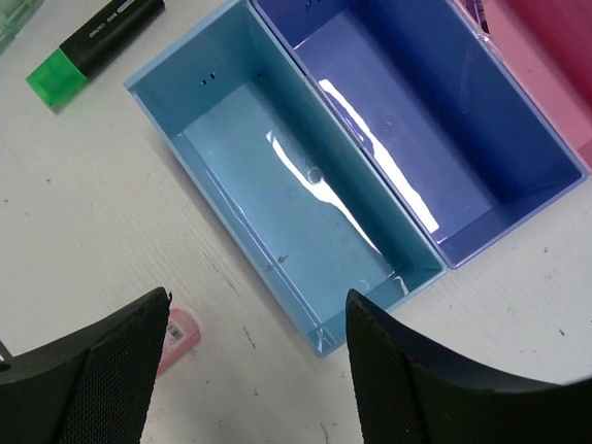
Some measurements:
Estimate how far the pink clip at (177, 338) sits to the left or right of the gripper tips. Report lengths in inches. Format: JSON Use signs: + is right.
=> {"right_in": -2}
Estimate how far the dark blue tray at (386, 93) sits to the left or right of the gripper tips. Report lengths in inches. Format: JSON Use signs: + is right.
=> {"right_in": 3}
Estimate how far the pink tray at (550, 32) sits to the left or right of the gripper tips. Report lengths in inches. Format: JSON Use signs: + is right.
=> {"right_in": 7}
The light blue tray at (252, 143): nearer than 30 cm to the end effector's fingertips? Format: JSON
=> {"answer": true}
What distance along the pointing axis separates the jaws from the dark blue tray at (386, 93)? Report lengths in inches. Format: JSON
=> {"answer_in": 6}
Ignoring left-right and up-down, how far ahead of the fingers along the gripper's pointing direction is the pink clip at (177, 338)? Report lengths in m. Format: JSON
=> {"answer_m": 0.04}
